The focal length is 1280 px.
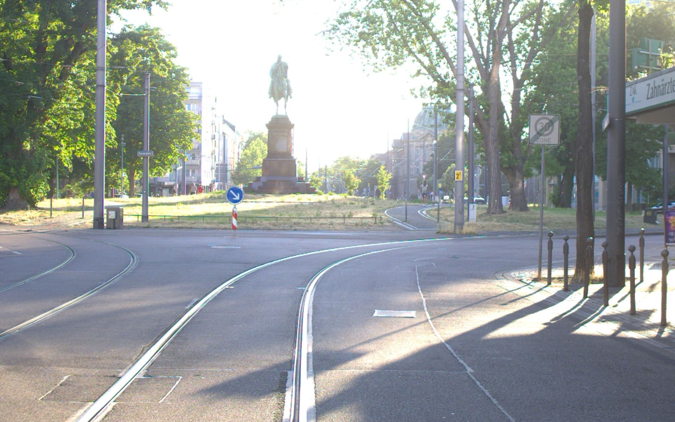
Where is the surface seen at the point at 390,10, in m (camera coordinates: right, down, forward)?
(2.64, -9.82, 63.17)

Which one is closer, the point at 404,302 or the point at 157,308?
the point at 157,308

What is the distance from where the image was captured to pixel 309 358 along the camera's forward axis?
12647mm

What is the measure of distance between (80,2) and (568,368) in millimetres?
53617

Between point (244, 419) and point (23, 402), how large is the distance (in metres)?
1.81

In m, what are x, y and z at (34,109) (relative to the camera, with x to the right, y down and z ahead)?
(-15.34, -5.11, 64.78)

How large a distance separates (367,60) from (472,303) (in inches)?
1574

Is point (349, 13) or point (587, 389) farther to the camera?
point (349, 13)

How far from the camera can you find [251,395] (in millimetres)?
9989

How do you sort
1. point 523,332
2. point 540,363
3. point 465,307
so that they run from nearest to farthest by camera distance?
point 540,363 → point 523,332 → point 465,307

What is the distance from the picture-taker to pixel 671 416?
9320mm

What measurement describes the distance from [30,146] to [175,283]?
44.0 metres

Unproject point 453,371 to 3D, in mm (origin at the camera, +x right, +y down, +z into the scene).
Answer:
(1034, 1423, 11455)

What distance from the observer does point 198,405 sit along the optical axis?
9447mm

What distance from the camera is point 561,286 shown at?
22705 millimetres

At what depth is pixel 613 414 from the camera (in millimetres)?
9395

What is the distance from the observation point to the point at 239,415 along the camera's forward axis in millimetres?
9038

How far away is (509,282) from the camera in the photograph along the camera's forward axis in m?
24.1

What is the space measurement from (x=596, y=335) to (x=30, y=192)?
5225 cm

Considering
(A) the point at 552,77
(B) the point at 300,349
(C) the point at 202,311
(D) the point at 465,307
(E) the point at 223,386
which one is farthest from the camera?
(A) the point at 552,77

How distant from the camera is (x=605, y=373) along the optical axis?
457 inches

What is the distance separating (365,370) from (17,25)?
175 ft

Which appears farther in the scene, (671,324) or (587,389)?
(671,324)
